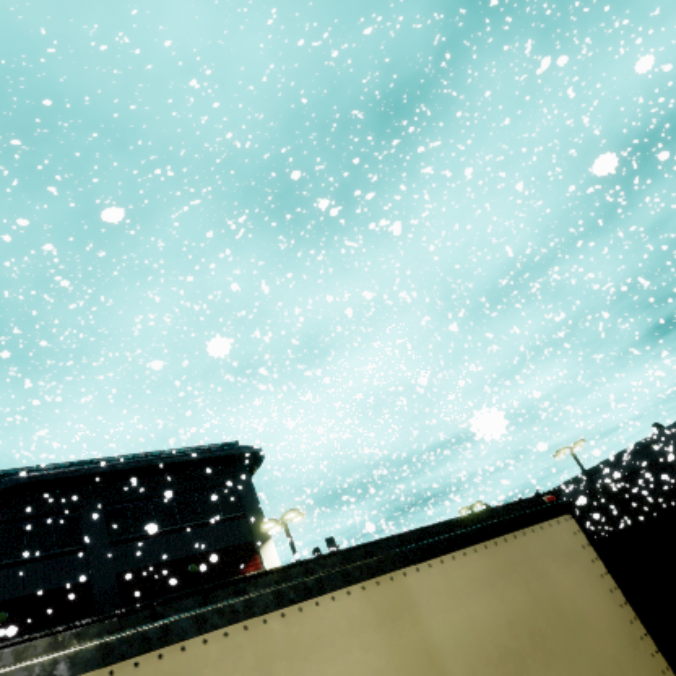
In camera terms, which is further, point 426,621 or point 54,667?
point 426,621

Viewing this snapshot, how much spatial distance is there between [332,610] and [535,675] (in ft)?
4.97

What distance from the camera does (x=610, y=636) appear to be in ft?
13.2

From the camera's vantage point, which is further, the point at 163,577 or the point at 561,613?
the point at 163,577

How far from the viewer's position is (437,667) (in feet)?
10.2

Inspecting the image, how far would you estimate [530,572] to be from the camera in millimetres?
4027

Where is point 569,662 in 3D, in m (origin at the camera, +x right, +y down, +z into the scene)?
(1.56, 2.25, 3.67)

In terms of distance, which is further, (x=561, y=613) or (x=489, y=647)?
(x=561, y=613)

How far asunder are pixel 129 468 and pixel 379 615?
22.8 meters

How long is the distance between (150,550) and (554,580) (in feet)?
74.0

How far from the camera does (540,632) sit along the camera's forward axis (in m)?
3.70

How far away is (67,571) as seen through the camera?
65.9ft

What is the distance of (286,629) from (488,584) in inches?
65.0

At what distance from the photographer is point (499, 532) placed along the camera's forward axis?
4.12 meters

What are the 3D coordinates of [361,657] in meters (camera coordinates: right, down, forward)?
(0.12, 1.85, 2.91)

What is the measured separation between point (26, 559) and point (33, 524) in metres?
1.60

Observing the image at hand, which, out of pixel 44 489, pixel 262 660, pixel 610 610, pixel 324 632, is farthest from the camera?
pixel 44 489

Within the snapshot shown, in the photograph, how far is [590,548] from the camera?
4.56m

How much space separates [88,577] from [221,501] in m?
7.48

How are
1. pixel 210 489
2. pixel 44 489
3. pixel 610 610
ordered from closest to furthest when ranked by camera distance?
pixel 610 610 → pixel 44 489 → pixel 210 489

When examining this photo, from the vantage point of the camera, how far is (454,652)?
325 centimetres

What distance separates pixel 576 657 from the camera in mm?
3725

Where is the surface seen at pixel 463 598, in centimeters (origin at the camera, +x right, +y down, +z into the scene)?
(83, 178, 355)
